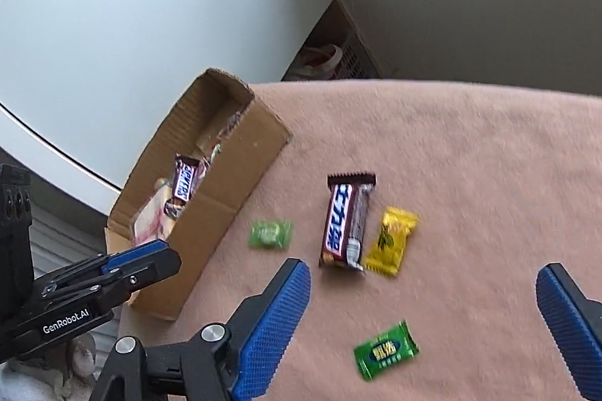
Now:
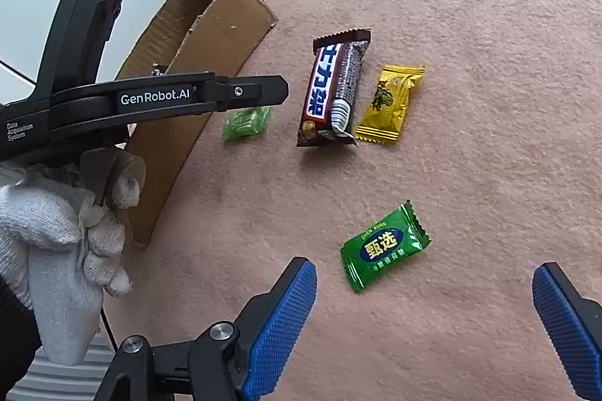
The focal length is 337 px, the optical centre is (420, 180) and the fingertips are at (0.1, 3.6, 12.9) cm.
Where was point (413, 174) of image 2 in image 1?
[408, 300]
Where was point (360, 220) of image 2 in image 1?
[368, 329]
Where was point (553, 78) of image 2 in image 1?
[517, 229]
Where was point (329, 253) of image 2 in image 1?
[345, 351]
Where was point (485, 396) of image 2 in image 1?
out of view
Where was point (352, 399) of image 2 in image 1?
out of view
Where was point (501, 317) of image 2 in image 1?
out of view
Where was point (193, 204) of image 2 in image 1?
[223, 292]
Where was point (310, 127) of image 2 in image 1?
[329, 258]
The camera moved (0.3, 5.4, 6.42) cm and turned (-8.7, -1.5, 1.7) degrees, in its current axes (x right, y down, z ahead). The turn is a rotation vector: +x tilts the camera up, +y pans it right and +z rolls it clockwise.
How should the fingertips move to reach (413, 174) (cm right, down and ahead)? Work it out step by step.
Same point in image 1: (408, 300)
Lens distortion: too large to triangulate
Depth by eye: about 17.8 cm
Right of the camera = (x - centre x) * depth / focal length = (413 - 420) * 17.8 / 337 = -0.4 cm
Down from the camera = (y - centre y) * depth / focal length = (174 - 180) * 17.8 / 337 = -0.3 cm
Offset = (right, down, depth) - fingertips = (-0.4, -0.3, 17.8) - (0.1, 3.6, 12.9) = (-0.5, -3.9, 4.9) cm
If I closed now, would that point be between the fingertips? no
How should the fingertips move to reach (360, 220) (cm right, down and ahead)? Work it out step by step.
Same point in image 1: (368, 329)
Lens distortion: too large to triangulate
Depth by eye: about 18.0 cm
Right of the camera = (x - centre x) * depth / focal length = (360 - 420) * 18.0 / 337 = -3.2 cm
Down from the camera = (y - centre y) * depth / focal length = (220 - 180) * 18.0 / 337 = 2.1 cm
Offset = (right, down, depth) - fingertips = (-3.2, 2.1, 18.0) - (0.1, 3.6, 12.9) = (-3.3, -1.5, 5.1) cm
If I closed now, would that point be between the fingertips? no
